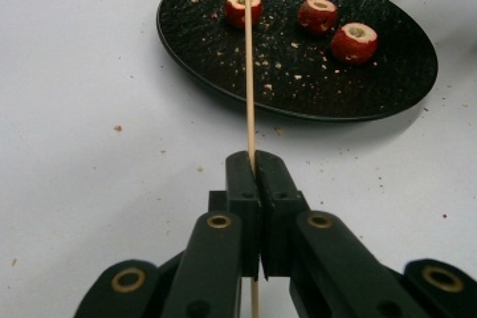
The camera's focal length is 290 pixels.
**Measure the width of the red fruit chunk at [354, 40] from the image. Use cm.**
2.9 centimetres.

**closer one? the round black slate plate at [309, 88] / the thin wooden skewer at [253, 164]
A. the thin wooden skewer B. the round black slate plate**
A.

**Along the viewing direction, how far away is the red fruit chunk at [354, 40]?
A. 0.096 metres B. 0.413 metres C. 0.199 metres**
C.

